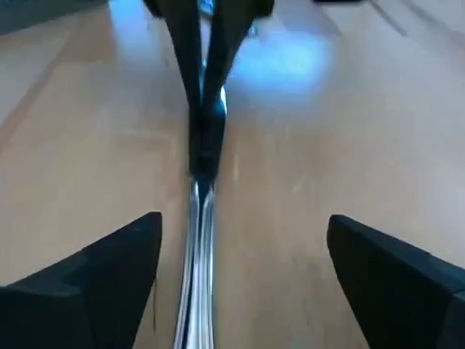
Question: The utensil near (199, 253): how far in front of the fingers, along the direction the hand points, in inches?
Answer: 0.3

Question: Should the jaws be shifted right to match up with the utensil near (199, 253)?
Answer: no

